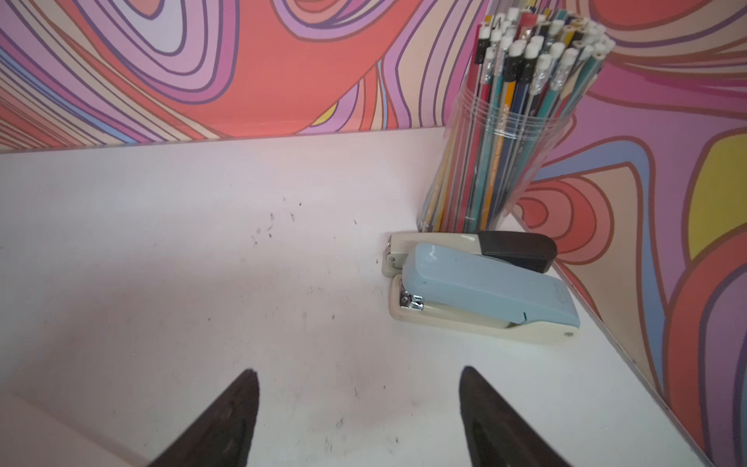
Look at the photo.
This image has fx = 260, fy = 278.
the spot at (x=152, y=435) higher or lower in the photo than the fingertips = lower
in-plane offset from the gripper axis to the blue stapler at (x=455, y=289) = right: 7.2 cm and down: 3.9 cm
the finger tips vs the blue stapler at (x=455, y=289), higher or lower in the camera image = lower
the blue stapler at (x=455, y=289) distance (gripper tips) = 13.0 cm
